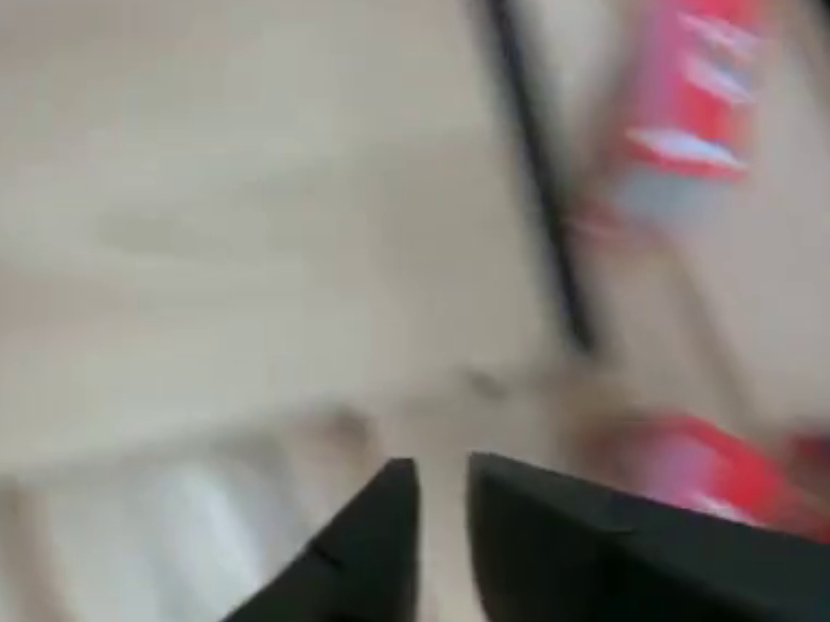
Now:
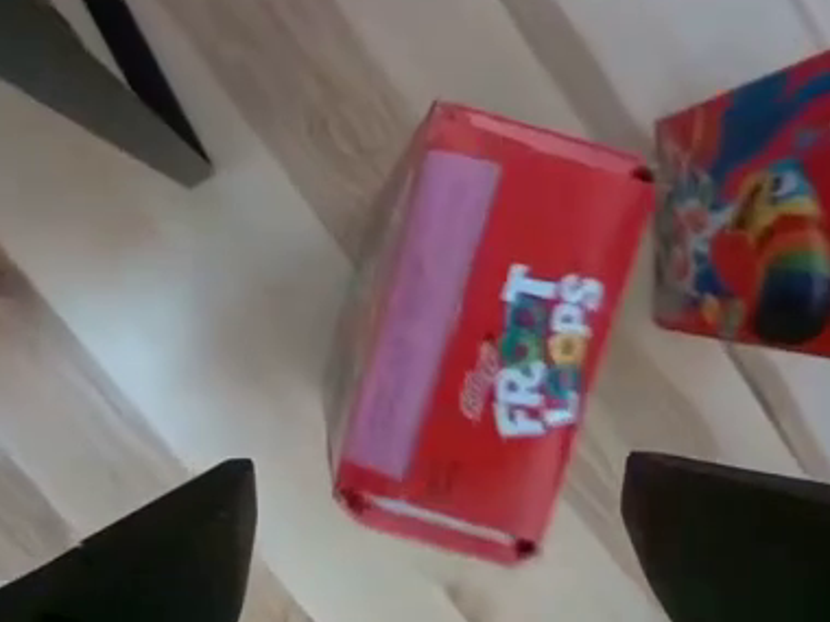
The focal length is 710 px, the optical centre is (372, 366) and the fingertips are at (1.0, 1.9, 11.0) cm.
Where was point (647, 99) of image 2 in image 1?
[781, 409]
